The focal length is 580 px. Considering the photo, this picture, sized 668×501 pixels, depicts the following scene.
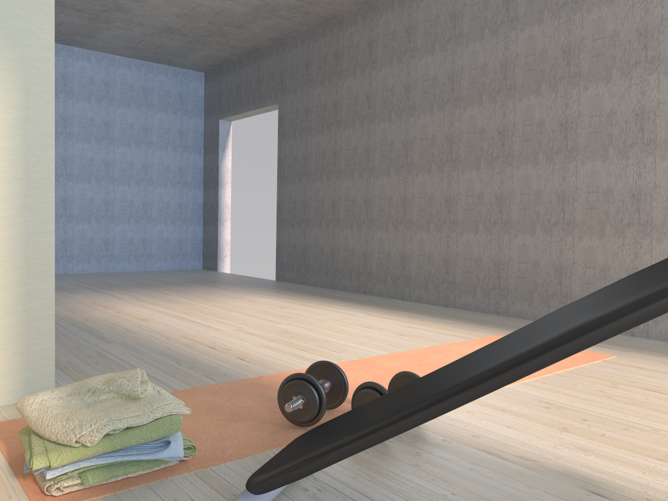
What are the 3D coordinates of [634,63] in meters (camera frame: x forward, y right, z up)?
(3.61, 1.87, 1.17)

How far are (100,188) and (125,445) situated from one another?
6486 mm

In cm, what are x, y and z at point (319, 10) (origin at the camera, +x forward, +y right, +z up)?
(569, -14, 236)

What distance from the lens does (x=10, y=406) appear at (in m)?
2.05

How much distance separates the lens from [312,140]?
620 cm

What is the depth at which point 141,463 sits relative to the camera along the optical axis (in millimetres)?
1506

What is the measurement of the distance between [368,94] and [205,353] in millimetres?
3408

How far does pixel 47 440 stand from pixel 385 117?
4.42m

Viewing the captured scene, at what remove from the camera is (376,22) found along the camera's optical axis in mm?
5413

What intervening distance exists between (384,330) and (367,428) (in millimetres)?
2589

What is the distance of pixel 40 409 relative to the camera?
1.52 metres

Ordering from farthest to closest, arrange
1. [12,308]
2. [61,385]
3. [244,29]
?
[244,29] → [61,385] → [12,308]

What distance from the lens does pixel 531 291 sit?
13.7 feet

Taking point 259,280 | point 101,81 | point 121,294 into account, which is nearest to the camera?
point 121,294

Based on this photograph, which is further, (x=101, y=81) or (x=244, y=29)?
(x=101, y=81)

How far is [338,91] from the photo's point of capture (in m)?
5.85

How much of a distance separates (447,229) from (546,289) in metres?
1.00

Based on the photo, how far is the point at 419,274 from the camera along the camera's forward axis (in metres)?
5.03

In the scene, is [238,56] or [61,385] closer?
[61,385]

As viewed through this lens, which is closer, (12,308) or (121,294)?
(12,308)

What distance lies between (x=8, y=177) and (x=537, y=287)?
339cm

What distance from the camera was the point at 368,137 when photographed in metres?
5.51

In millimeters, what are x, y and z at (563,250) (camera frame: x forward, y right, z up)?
(3991, 1582, -2)
